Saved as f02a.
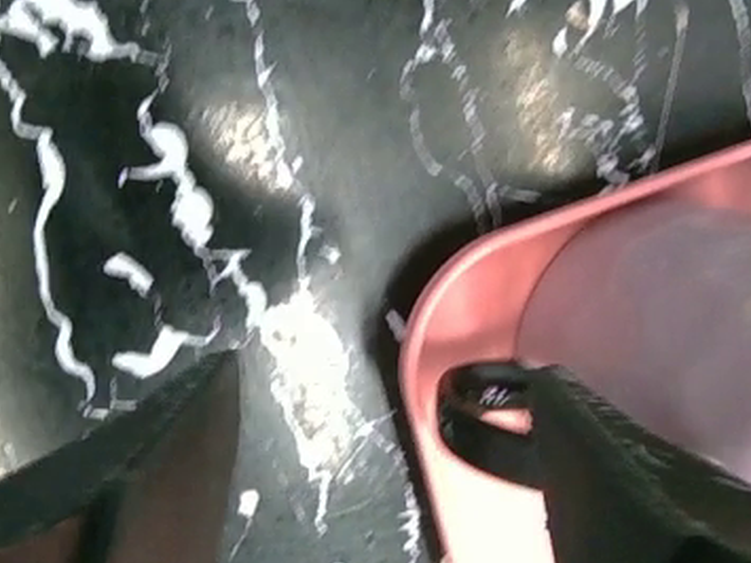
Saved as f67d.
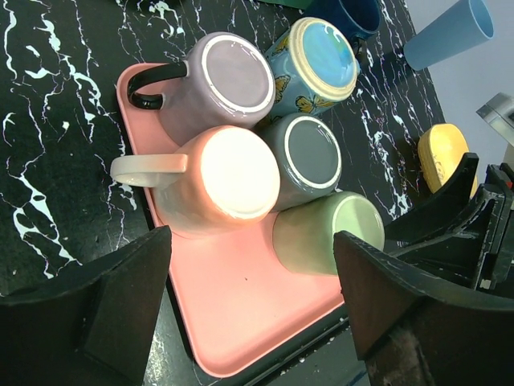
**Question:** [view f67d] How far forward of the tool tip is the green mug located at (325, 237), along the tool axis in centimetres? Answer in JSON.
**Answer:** {"answer_cm": 7.6}

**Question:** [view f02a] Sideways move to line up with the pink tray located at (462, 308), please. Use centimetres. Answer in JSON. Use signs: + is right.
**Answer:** {"right_cm": 1.8}

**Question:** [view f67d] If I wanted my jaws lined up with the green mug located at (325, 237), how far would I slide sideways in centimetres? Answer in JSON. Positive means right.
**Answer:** {"right_cm": 6.4}

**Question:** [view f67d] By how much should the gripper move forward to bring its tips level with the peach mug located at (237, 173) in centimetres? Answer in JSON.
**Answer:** {"answer_cm": 8.5}

